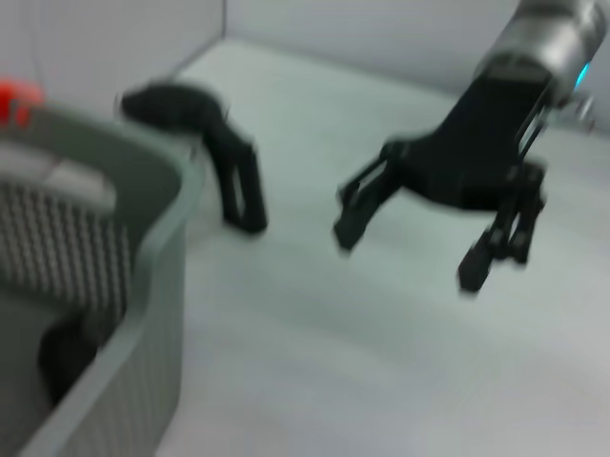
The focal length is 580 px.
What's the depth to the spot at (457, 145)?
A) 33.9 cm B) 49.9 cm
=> A) 33.9 cm
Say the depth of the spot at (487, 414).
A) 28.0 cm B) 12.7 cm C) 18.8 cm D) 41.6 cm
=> D) 41.6 cm
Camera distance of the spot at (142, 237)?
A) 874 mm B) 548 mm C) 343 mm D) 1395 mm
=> C) 343 mm
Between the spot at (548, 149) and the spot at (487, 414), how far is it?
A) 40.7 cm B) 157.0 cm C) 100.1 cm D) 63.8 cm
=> A) 40.7 cm
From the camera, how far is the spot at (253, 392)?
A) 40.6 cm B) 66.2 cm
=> A) 40.6 cm
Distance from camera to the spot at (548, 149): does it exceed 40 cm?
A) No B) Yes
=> B) Yes
